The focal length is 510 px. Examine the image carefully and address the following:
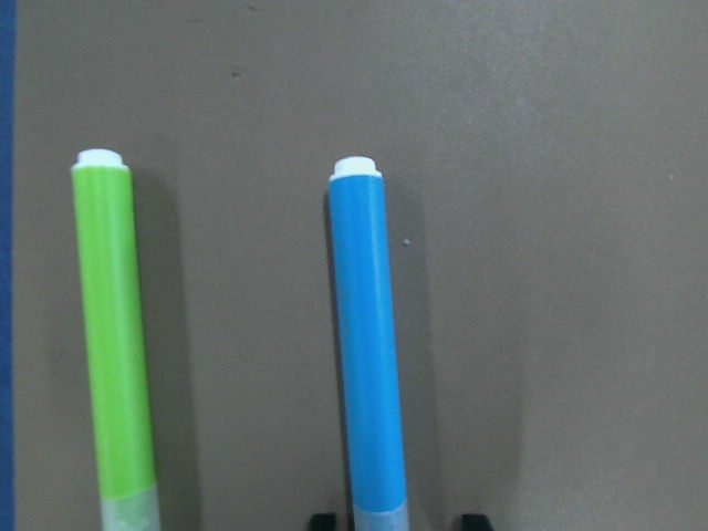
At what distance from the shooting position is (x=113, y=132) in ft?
0.514

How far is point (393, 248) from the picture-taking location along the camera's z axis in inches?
6.03

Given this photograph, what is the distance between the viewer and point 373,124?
155mm

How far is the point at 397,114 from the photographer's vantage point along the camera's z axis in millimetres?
155

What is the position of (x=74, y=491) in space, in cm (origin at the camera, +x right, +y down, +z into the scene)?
(-8.4, 6.9, 15.3)

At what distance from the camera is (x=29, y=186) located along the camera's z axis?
157mm

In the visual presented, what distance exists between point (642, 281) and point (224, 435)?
0.435 ft

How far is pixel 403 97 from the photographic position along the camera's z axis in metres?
0.155

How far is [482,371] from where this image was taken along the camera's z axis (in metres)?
0.151

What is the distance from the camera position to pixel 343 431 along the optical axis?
15.1 cm

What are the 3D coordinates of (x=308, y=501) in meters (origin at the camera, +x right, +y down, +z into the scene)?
(-0.014, 0.071, 0.151)

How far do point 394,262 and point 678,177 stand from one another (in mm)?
89

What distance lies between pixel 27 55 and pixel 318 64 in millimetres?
91

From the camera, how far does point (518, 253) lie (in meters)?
0.152

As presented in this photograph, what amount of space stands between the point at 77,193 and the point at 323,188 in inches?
2.71

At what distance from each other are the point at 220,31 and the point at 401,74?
0.057 metres

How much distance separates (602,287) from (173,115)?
0.139 m

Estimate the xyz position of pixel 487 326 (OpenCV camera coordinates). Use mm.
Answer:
(40, 19, 152)
